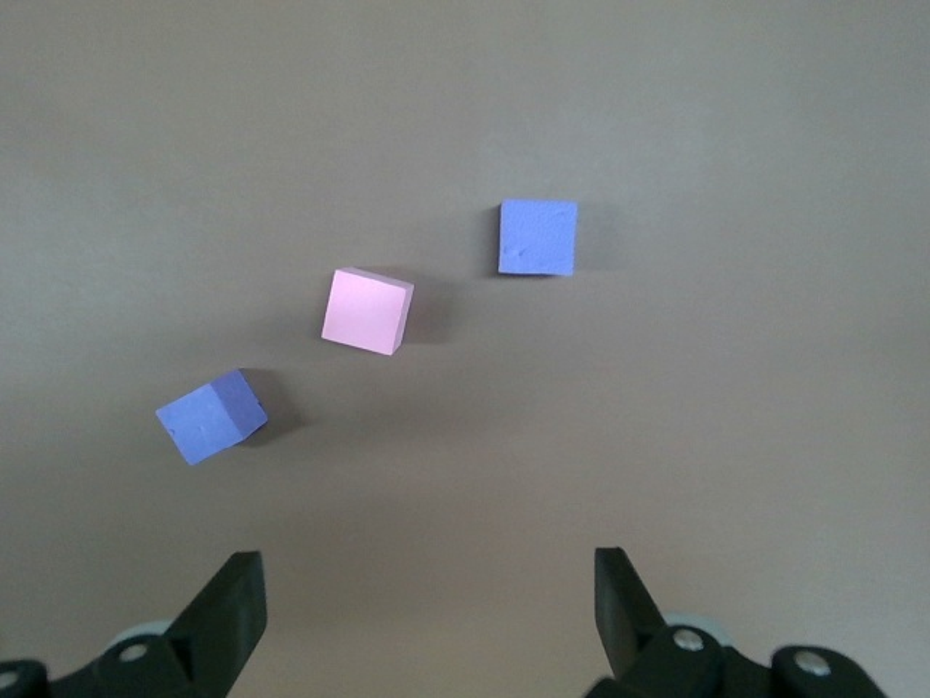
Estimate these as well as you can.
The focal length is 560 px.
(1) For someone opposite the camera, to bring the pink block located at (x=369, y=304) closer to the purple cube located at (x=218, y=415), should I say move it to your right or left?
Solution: right
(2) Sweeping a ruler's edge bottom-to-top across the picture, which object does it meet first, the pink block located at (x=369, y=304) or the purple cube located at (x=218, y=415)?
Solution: the purple cube
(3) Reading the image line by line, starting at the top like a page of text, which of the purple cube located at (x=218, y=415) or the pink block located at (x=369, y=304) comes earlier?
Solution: the pink block
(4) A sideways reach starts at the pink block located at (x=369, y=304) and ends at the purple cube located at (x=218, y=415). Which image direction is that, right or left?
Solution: left
